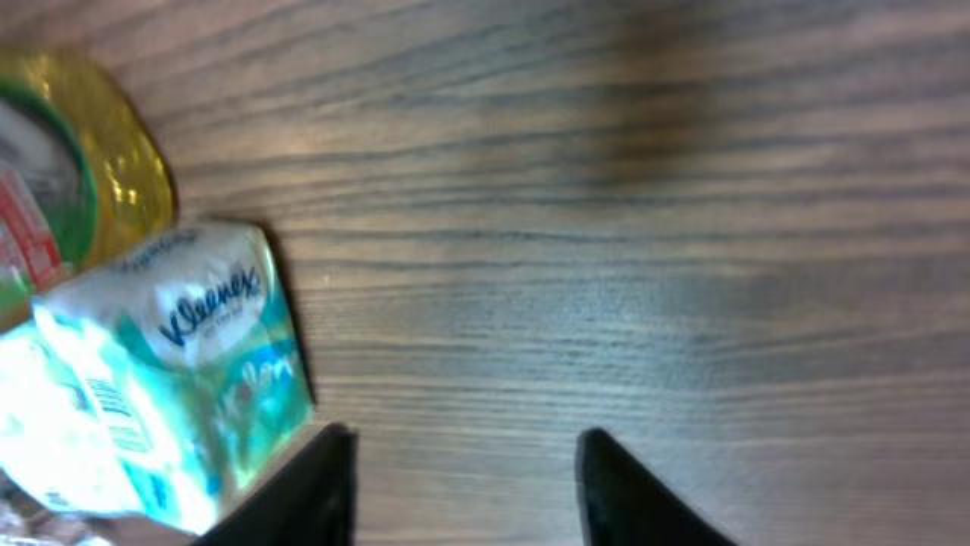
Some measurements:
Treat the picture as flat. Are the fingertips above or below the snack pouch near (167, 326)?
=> below
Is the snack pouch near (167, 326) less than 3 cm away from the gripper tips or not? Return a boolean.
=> false
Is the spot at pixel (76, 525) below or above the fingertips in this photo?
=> below
